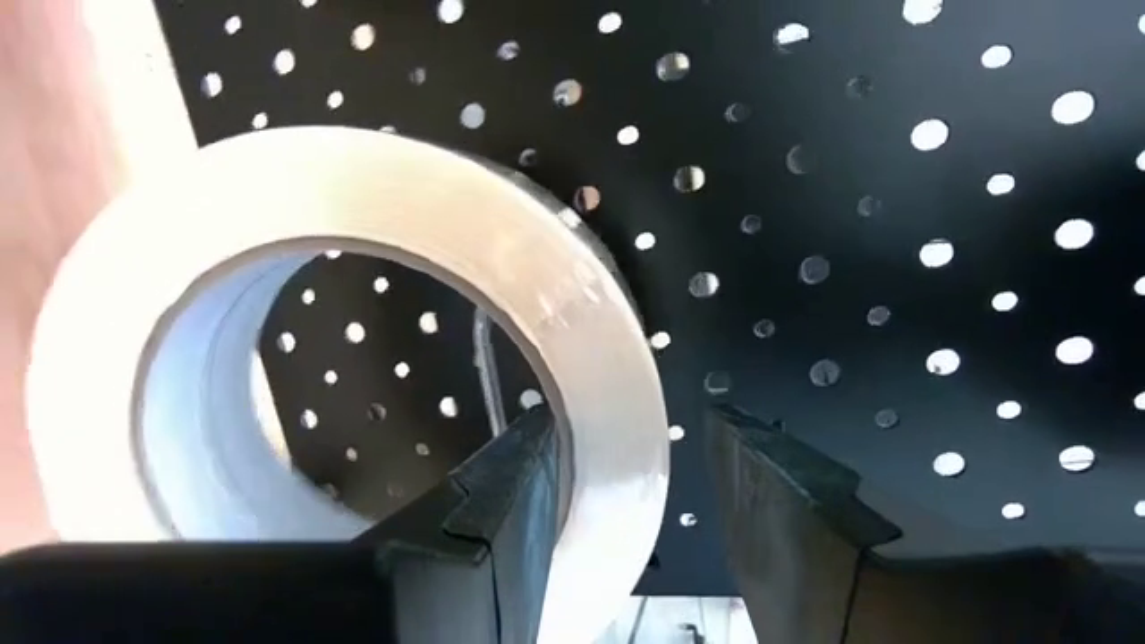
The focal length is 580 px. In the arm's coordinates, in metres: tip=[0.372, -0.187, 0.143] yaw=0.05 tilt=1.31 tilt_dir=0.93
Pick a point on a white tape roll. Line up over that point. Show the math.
White tape roll: pixel (161, 467)
Going straight down, the gripper lands at: (287, 464)
Offset right in the image ≈ -0.034 m
Offset up in the image ≈ -0.009 m
Image right, in the arm's axes = (cos(yaw), sin(yaw)) = (cos(0.05), sin(0.05)) = (0.999, 0.050)
Image up, in the arm's axes = (-sin(yaw), cos(yaw)) = (-0.050, 0.999)
Move = offset right × image right + offset up × image up = -0.034 × (0.999, 0.050) + (-0.009) × (-0.050, 0.999) = (-0.034, -0.011) m
Target = tip + move = (0.372, -0.187) + (-0.034, -0.011) = (0.338, -0.198) m
Distance to move = √((-0.034)² + (-0.011)²) = 0.036 m
Lined up already (within 0.02 m)? 0.036 ≥ 0.02, so no
